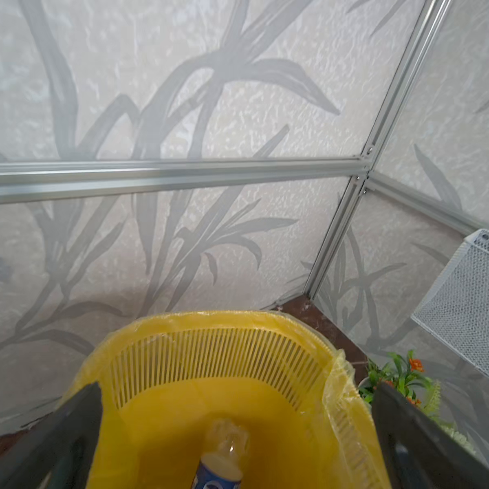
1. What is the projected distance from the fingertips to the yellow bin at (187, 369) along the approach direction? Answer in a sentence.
The approach-axis offset between the TCP and the yellow bin at (187, 369) is 16.6 centimeters.
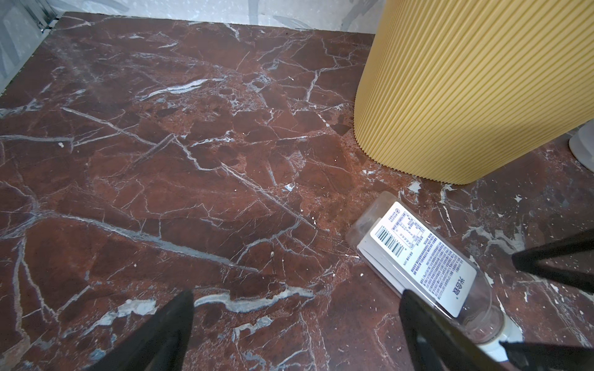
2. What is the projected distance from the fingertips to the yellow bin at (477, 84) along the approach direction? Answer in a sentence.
The approach-axis offset between the TCP and the yellow bin at (477, 84) is 11.6 centimeters.
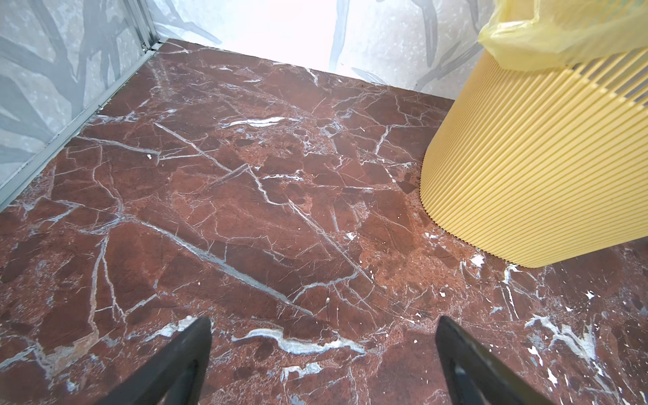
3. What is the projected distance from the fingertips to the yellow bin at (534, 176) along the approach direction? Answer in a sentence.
The approach-axis offset between the TCP and the yellow bin at (534, 176) is 12.3 centimeters.
